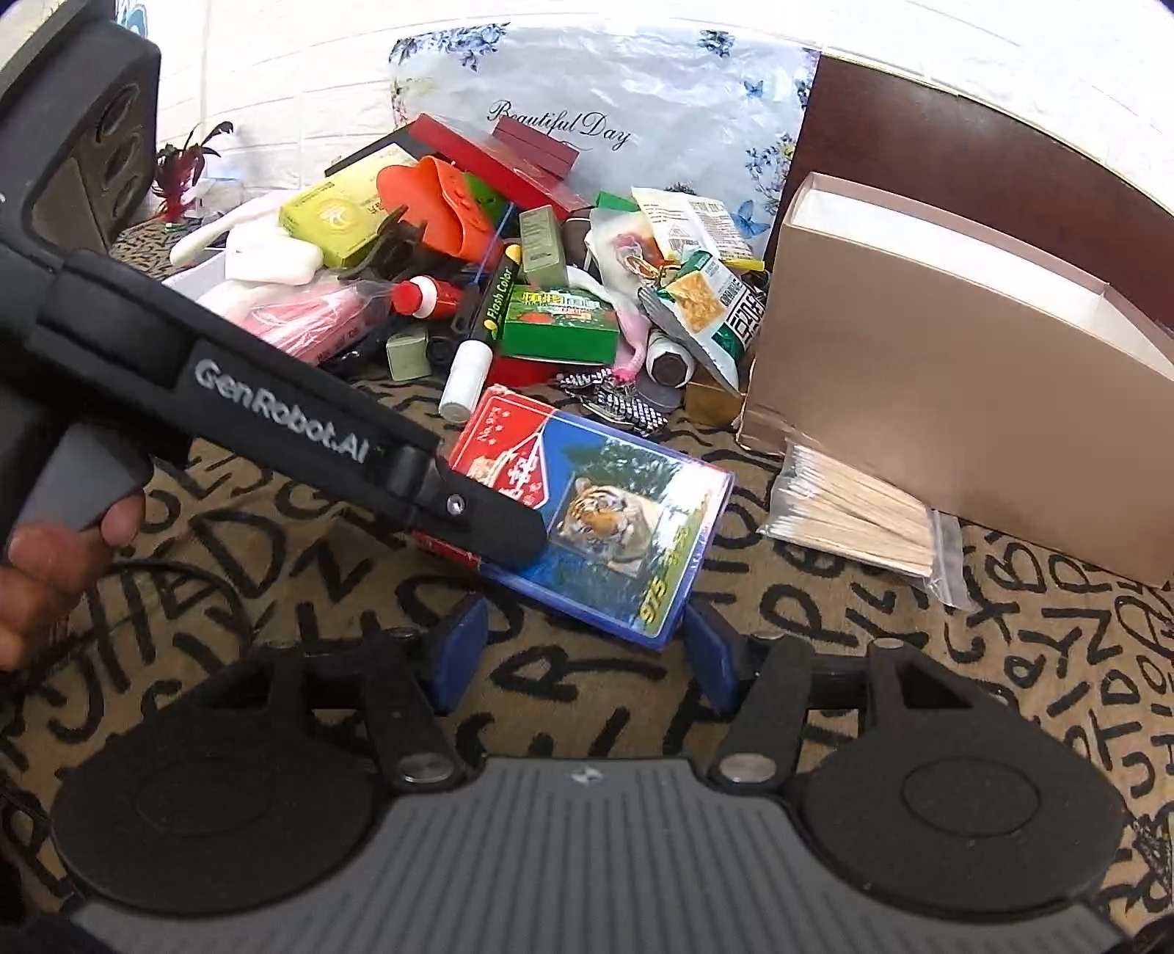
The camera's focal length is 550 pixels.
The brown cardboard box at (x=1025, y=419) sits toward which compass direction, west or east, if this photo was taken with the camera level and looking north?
east
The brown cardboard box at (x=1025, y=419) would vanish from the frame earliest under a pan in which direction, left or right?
left
